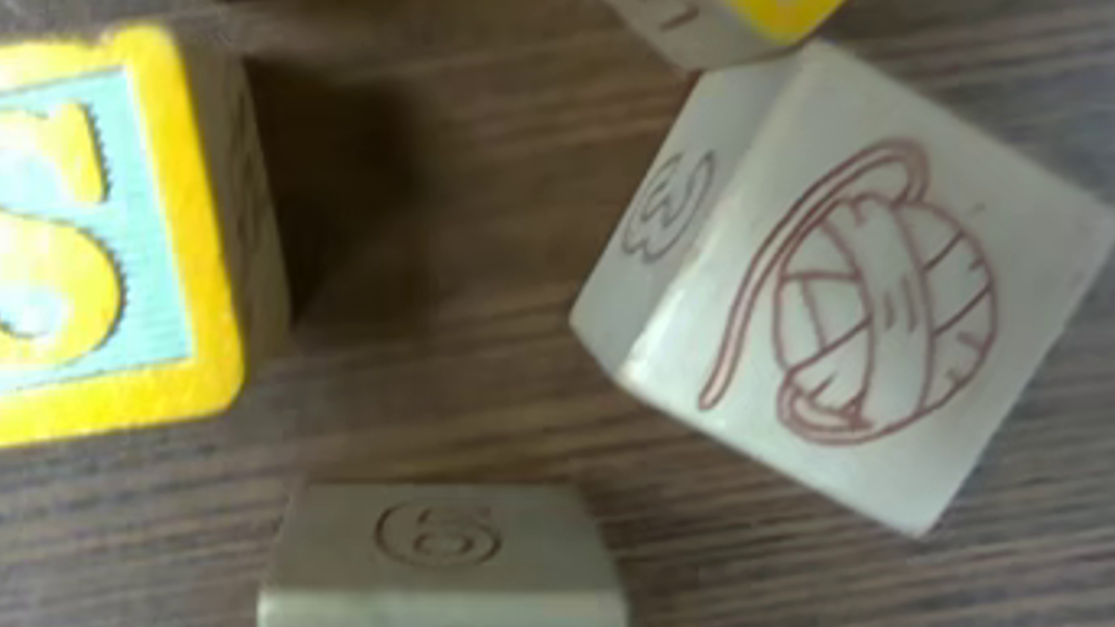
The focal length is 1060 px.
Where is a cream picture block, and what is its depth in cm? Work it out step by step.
Location: (846, 313)
Endpoints: (743, 449), (938, 108)
Span in pixels = √((938 - 743)² + (449 - 108)²) = 393 px
Physical span ≈ 3.0 cm
Distance from the camera = focal length × physical span / span in pixels = 1060 × 3.0 / 393 = 8.1 cm
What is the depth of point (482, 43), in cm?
10.6
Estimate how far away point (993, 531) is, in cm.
11.6
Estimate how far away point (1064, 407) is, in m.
0.114
